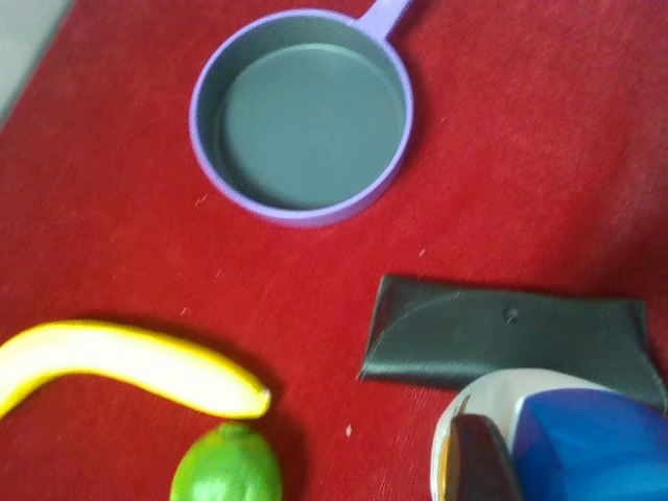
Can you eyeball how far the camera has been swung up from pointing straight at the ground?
16 deg

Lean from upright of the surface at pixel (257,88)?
87 deg

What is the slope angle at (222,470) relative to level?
13 deg

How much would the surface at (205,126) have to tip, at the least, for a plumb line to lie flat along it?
6 deg

